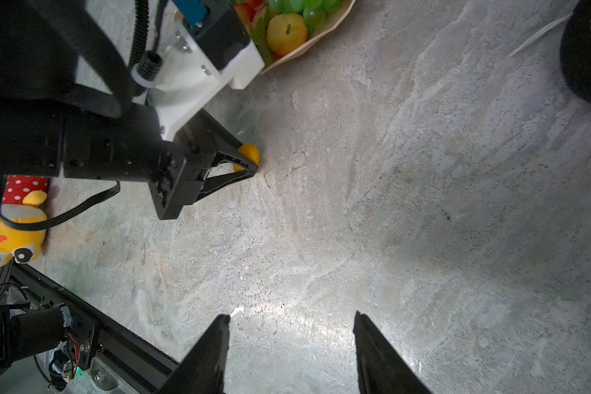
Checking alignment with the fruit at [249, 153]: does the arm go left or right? Left.
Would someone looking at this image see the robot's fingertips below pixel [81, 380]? No.
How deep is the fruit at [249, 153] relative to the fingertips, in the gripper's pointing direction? ~18.9 cm.
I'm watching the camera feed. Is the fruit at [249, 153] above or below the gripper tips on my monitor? Above.
